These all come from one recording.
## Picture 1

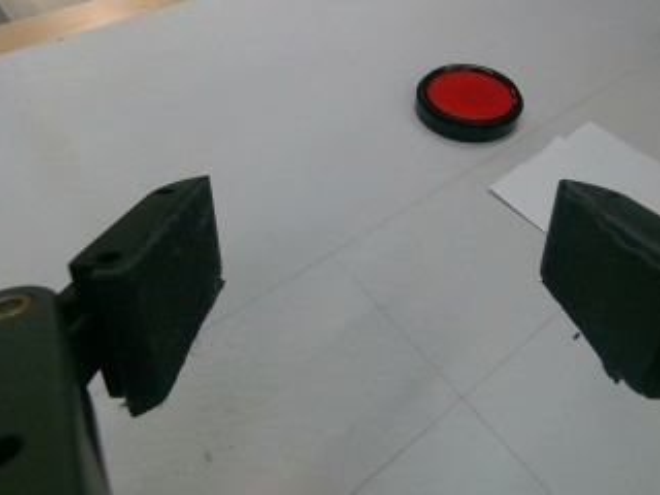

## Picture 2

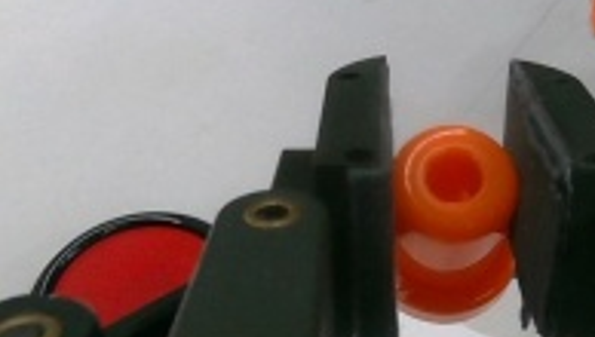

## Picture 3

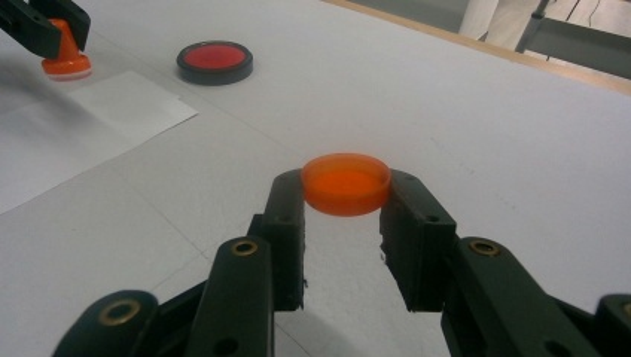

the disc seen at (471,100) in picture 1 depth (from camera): 0.283 metres.
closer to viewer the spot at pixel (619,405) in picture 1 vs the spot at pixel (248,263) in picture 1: The spot at pixel (619,405) in picture 1.
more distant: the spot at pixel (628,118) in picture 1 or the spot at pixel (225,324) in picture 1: The spot at pixel (628,118) in picture 1.
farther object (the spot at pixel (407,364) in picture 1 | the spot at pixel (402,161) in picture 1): The spot at pixel (402,161) in picture 1.
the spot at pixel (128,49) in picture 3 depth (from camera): 0.326 metres.
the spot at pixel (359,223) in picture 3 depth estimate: 0.184 metres.
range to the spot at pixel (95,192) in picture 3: 0.188 metres.
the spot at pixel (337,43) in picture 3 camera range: 0.369 metres.
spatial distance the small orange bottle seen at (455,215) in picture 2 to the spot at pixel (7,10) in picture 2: 0.312 metres.
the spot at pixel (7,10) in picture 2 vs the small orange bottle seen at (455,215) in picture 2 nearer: The small orange bottle seen at (455,215) in picture 2.
